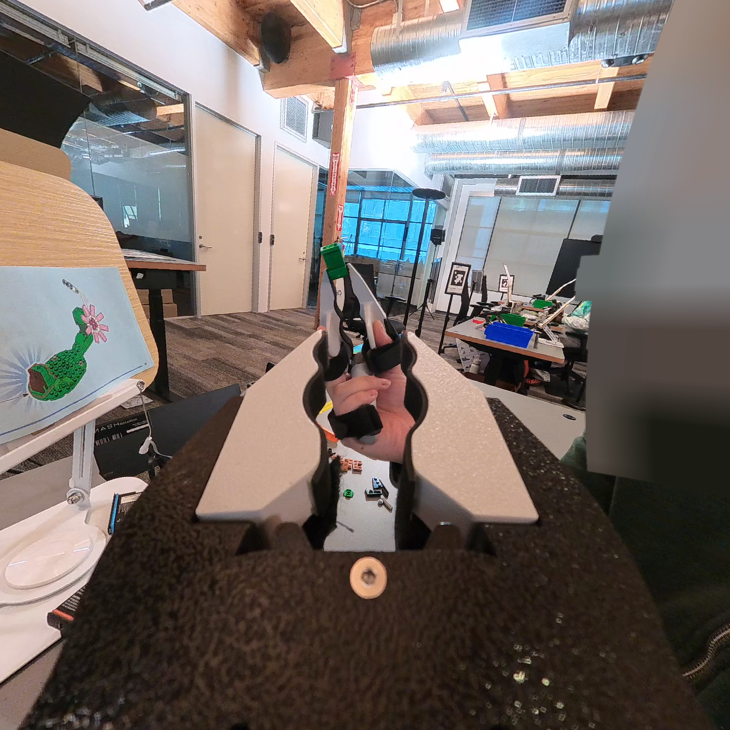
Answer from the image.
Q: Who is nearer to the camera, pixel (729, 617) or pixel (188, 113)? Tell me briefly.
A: It looks like pixel (729, 617) is nearer.
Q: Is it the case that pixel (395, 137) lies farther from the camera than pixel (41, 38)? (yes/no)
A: yes
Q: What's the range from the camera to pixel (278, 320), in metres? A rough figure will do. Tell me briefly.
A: Around 4.6 m.
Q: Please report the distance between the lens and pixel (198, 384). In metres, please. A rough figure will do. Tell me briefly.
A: I'd estimate 2.2 m.
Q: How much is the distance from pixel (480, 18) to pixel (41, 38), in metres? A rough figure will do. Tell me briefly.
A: The distance is about 3.4 m.
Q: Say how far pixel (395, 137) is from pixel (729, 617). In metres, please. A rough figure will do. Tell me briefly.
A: Somewhere around 5.8 m.
